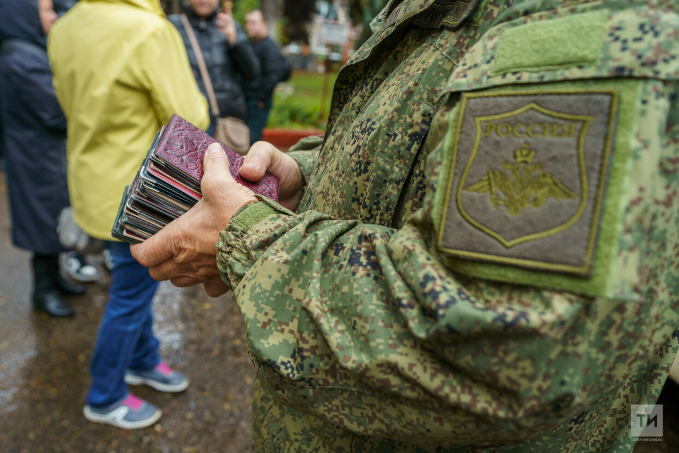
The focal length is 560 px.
(1) what's the real distance the black boot at pixel (48, 286) to the blue sneaker at pixel (125, 413)
No need to be exact. Tell me briefly.
Solution: Around 3 ft, point to point.
(2) what's the real distance the beige handbag at pixel (226, 125) to the dark trousers at pixel (123, 329)
No need to be exact. Tell me briefly.
Solution: Around 3 ft, point to point.
(3) what's the real distance the spot at (649, 42) to the spot at (22, 183)
No need to be exact. Tell me briefly.
Solution: Around 8 ft, point to point.
(4) I'd like the distance from the camera to the beige handbag. No need to be exact. Tell me briefly.
Solution: The beige handbag sits about 8 ft away.
(5) Tell me the distance from the viewpoint to the black boot at pixel (48, 286). No need to be exact. Tell me briefly.
Solution: I'd say 8 ft.
(6) From the camera, how far is the dark trousers at pixel (123, 329)? No need to be exact. Tell me briefly.
Solution: It's about 6 ft away.
(7) Guess how far the blue sneaker at pixel (125, 413) is from the lens. No need to be exact. Tell me briefly.
Solution: About 6 ft from the camera.
(8) Tell me which of the spot at (649, 42) and the spot at (22, 183) is more distant from the lens. Tell me briefly.
Solution: The spot at (22, 183) is further.
